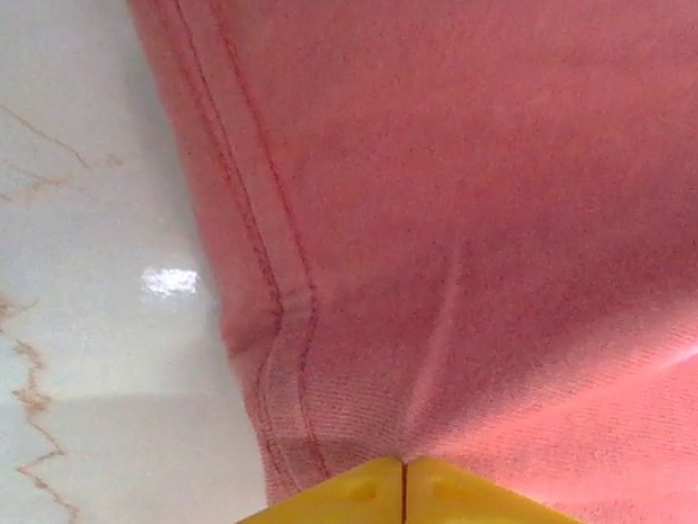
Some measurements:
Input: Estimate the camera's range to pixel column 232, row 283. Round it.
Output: Approximately 0.12 m
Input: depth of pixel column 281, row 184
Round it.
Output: Approximately 0.12 m
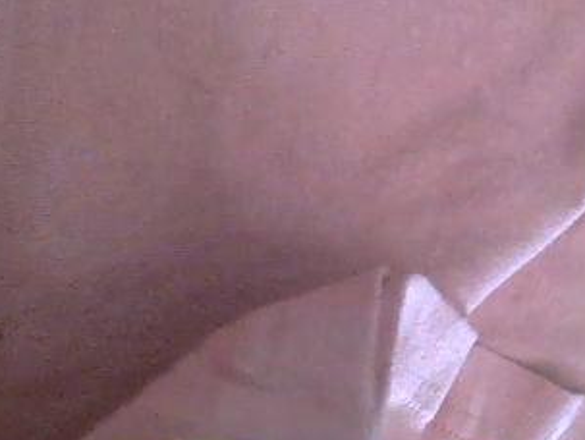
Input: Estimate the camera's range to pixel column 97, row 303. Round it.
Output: Approximately 0.15 m
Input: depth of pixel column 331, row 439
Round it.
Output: Approximately 0.14 m
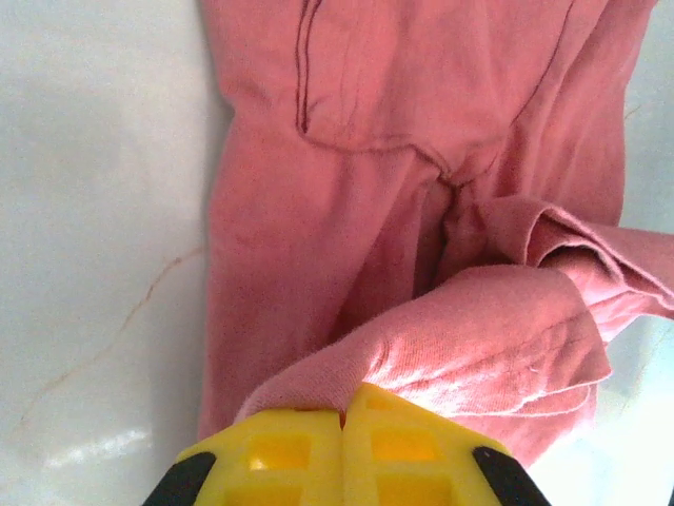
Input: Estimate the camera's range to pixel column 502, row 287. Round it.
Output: Approximately 0.12 m
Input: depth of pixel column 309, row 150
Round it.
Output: Approximately 0.14 m
